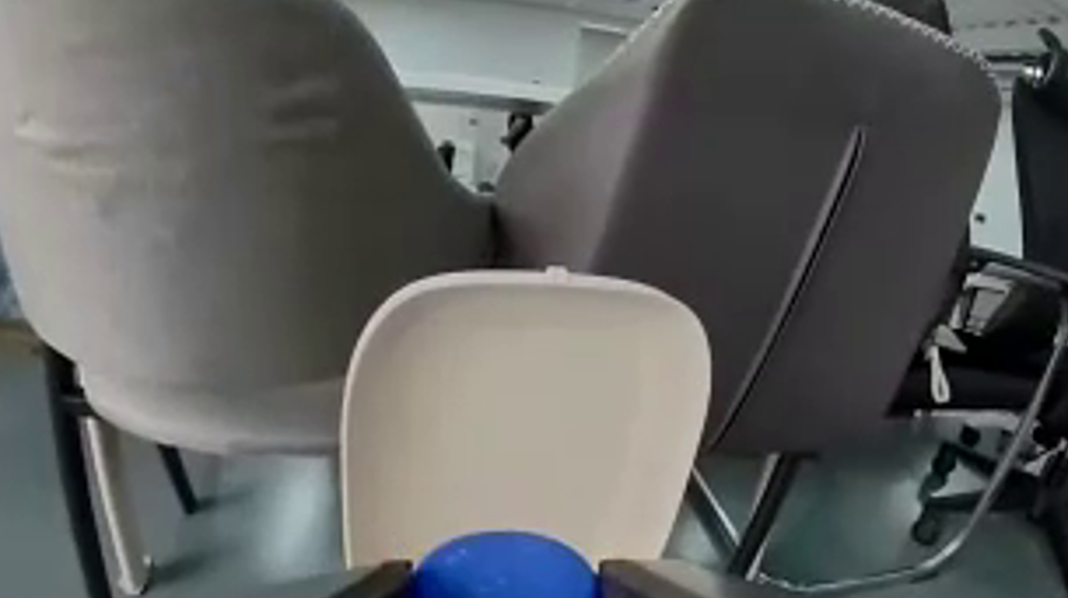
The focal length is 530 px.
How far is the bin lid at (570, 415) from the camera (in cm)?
27.2
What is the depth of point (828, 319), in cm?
40.6
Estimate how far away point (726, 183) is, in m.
0.336
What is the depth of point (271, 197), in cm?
27.3
